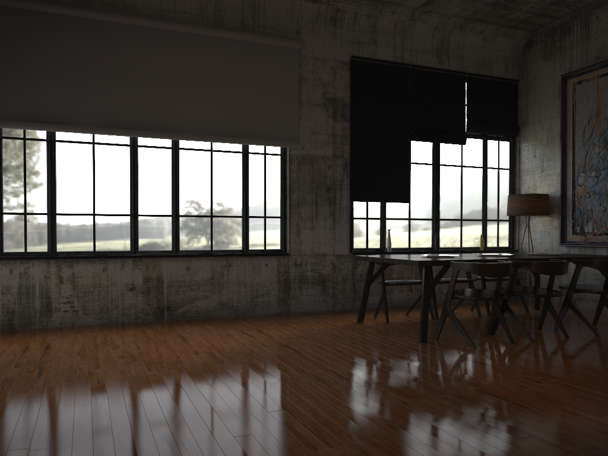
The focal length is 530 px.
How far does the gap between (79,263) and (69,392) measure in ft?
11.5

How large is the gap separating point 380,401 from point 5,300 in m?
5.56

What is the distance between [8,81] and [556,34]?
923 centimetres

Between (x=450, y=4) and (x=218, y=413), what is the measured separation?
8.09m

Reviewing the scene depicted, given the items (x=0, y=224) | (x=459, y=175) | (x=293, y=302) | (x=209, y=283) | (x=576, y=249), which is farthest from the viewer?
(x=459, y=175)

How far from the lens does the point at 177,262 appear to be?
8.03 meters

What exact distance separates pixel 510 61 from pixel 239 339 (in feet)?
25.9

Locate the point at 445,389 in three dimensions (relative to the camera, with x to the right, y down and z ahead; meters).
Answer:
(1.20, 1.23, 4.47)

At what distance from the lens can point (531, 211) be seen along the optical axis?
375 inches

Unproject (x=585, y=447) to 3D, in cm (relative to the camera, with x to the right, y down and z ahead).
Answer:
(174, 126, 325)

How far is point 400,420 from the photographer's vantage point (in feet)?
12.3

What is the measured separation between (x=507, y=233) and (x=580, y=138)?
230 cm

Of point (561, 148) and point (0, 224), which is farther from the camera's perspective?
point (561, 148)

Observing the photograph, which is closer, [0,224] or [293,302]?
[0,224]

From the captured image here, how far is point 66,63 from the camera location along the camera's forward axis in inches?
289

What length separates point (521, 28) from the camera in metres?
10.1

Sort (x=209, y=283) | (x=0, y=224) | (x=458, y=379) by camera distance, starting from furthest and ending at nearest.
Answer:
(x=209, y=283)
(x=0, y=224)
(x=458, y=379)

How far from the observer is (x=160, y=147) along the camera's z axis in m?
7.99

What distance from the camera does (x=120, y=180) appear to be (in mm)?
7791

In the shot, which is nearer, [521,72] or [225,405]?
[225,405]

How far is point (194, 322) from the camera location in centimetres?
787

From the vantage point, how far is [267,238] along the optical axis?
8.69m

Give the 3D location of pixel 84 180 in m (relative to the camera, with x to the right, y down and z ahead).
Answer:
(-3.17, -0.93, 7.60)
